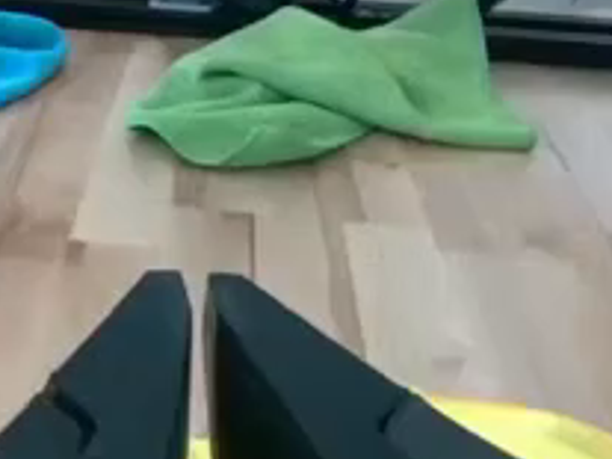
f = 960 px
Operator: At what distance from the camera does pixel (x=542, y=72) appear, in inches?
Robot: 21.2
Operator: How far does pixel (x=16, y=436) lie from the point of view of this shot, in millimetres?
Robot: 66
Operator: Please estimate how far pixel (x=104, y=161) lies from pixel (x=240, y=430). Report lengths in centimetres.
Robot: 33.2
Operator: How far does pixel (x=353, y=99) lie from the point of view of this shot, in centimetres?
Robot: 47.2
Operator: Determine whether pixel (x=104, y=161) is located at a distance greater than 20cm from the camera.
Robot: Yep.
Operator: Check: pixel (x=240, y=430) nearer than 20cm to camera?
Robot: Yep.
